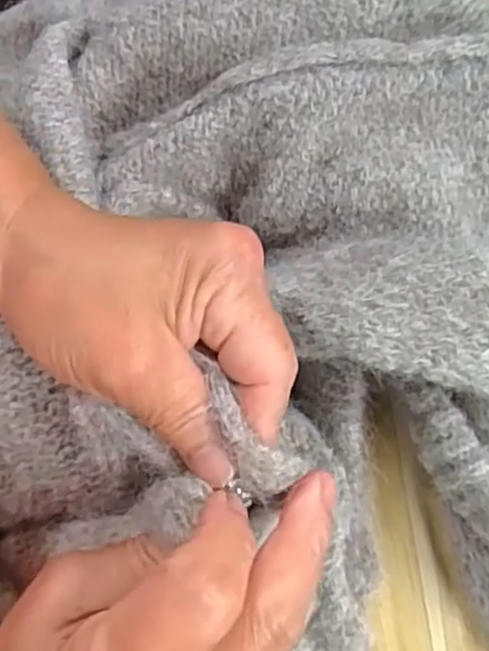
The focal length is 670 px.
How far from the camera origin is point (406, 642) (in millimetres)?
307

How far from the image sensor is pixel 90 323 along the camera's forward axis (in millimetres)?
183

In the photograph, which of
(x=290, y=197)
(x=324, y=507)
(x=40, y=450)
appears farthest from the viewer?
(x=290, y=197)

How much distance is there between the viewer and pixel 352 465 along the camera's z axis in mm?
290

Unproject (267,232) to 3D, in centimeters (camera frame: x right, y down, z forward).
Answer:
(1.0, -4.3, 29.4)

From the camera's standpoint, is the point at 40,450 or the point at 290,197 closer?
the point at 40,450

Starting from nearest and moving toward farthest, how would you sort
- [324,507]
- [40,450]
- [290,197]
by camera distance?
[324,507], [40,450], [290,197]

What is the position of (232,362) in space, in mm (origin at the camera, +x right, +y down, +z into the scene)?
(-4, 9, 198)

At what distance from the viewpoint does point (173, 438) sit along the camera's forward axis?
20.4 cm

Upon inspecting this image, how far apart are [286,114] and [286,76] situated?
0.050ft

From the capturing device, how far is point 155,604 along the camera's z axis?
0.17m

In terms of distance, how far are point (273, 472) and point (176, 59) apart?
0.19 meters

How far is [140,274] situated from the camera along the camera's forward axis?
18.5 centimetres

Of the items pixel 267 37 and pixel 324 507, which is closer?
pixel 324 507

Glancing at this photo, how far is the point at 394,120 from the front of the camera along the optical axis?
0.28 m

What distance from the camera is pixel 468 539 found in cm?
29.6

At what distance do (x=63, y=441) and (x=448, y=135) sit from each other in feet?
0.66

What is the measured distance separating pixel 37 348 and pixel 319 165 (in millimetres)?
143

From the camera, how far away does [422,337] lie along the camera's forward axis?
9.17 inches

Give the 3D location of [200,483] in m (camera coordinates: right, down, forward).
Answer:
(-0.013, 0.046, 0.208)

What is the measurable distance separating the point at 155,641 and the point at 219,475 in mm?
50

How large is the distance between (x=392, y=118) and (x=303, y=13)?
61 mm
